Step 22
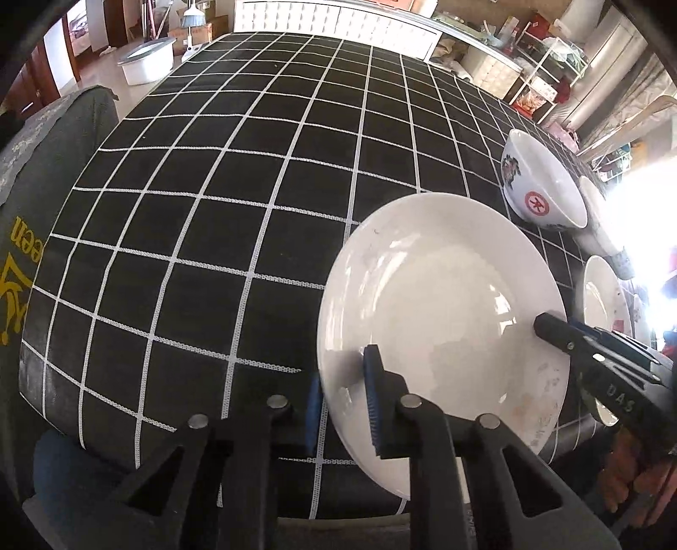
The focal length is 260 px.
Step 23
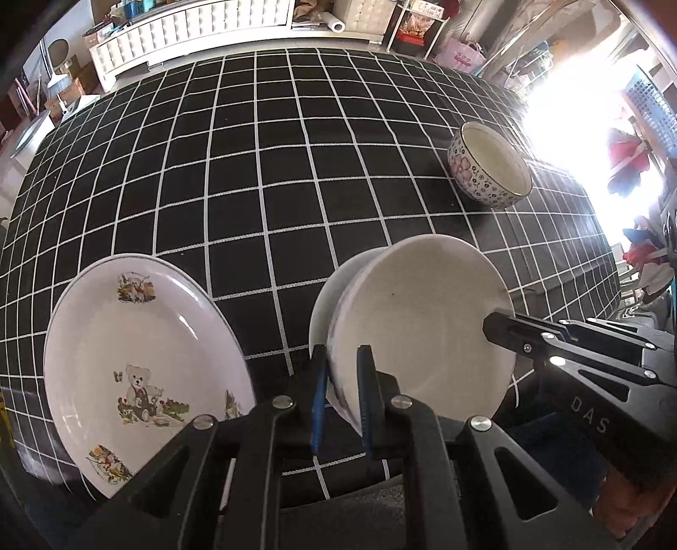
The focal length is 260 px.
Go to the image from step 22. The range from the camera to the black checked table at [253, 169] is 155 mm.
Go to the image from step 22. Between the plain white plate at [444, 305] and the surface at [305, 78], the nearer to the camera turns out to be the plain white plate at [444, 305].
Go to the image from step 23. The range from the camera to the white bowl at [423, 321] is 151 mm.
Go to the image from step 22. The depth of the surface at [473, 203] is 141 mm.
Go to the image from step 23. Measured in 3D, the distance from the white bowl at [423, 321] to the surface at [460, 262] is 44 mm.
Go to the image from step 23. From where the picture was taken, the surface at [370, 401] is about 77 mm away.
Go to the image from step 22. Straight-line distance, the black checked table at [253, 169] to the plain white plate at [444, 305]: 150 mm.
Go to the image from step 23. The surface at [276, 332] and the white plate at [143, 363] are 99 mm apart.
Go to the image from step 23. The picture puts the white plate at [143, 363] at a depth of 128 mm.
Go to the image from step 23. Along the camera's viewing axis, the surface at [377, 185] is 225 mm out.
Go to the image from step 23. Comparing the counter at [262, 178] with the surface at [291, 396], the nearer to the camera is the surface at [291, 396].
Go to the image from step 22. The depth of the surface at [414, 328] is 133 mm.
